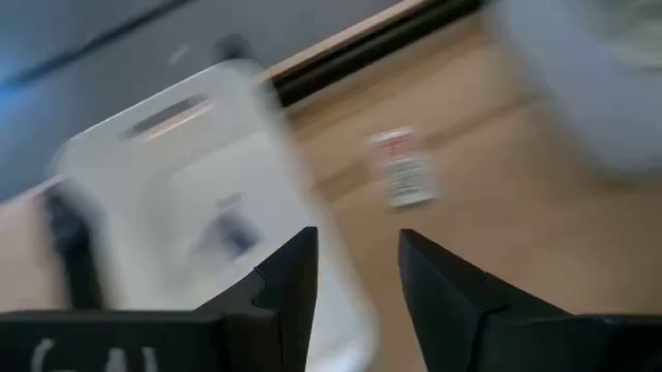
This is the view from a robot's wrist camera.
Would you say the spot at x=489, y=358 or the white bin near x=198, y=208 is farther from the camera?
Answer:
the white bin near x=198, y=208
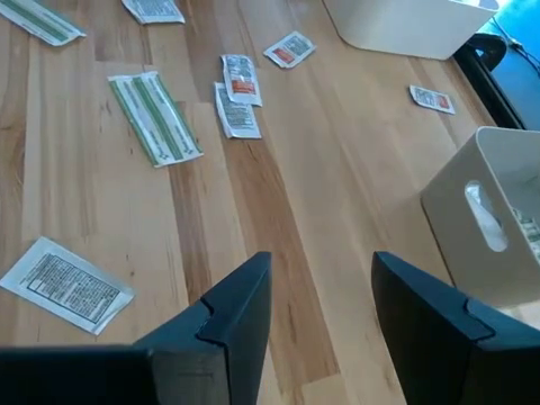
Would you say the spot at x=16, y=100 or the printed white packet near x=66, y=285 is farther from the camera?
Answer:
the spot at x=16, y=100
